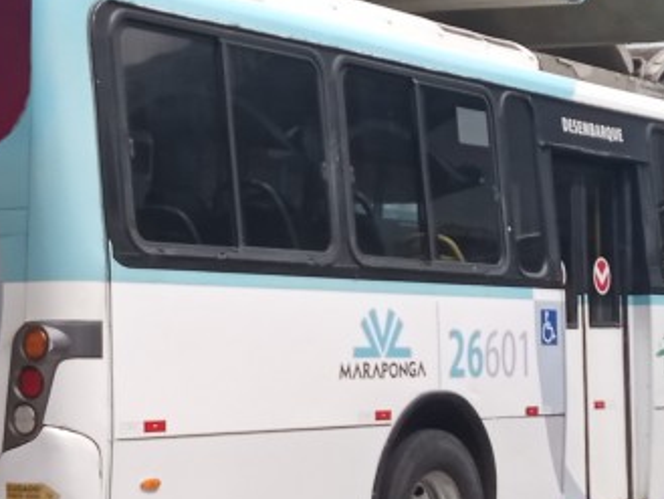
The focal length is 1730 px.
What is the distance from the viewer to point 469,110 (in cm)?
939

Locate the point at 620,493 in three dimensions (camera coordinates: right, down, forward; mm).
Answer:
(1766, 1494, 10571)

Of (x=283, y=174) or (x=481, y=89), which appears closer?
(x=283, y=174)

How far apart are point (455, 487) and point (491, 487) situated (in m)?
0.38

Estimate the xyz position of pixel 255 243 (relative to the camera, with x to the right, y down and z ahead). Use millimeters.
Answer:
(-343, -27, 7731)

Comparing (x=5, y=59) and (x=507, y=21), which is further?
(x=507, y=21)

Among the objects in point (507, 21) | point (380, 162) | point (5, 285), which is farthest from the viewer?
point (507, 21)

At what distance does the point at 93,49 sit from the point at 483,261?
298 centimetres

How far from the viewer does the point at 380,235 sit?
855 cm

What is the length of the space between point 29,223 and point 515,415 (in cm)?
352

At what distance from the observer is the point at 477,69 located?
955 centimetres

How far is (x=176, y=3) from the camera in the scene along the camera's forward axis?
24.7 ft

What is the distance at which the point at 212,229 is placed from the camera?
752 centimetres

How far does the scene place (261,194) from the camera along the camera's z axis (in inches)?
308

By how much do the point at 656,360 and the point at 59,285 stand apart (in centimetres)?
513

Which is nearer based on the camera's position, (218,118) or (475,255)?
(218,118)

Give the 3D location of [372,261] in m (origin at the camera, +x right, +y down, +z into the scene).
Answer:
(0.20, 0.06, 8.43)

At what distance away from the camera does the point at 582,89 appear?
10.5 metres

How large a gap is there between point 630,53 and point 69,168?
17.0m

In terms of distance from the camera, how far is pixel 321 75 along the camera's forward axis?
8317 mm

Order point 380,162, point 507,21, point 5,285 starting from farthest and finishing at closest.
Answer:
point 507,21 > point 380,162 > point 5,285

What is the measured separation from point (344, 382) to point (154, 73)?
1.77m

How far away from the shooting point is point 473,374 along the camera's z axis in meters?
9.12
